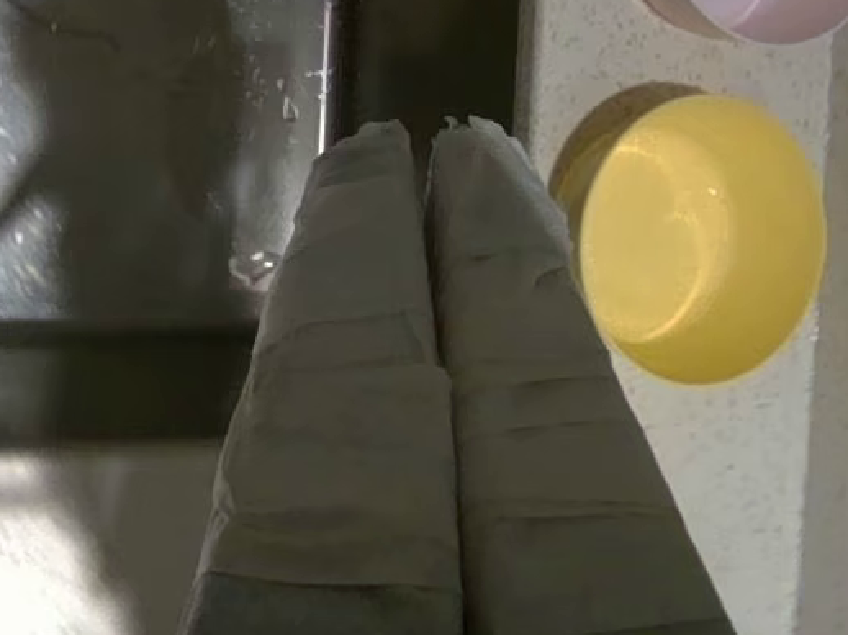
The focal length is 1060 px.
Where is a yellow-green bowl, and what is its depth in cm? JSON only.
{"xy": [690, 193], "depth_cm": 46.2}
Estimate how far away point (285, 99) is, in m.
0.63
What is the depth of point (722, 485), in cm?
47.3
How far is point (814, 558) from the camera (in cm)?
48.7
